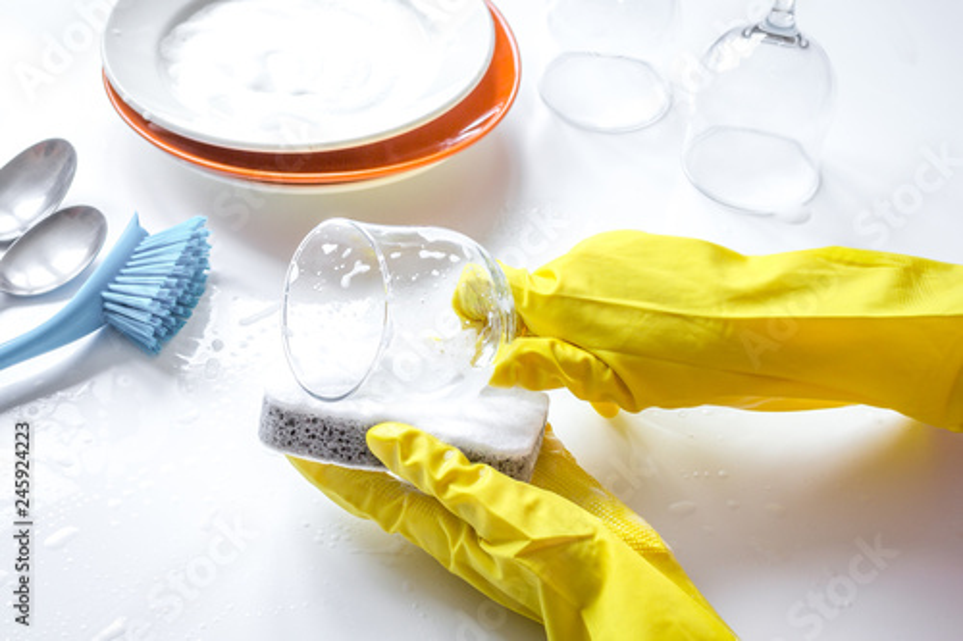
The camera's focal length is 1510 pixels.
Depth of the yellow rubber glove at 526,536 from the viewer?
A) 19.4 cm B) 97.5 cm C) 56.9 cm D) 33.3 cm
C)

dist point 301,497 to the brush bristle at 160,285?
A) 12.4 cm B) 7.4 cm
A)

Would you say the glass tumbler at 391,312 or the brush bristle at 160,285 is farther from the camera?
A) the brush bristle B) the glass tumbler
A)

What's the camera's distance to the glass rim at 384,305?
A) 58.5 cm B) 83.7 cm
A)

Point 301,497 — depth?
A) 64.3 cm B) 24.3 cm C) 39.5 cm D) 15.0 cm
A)

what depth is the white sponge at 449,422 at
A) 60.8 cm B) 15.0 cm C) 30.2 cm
A)

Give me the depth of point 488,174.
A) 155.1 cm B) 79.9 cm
B)

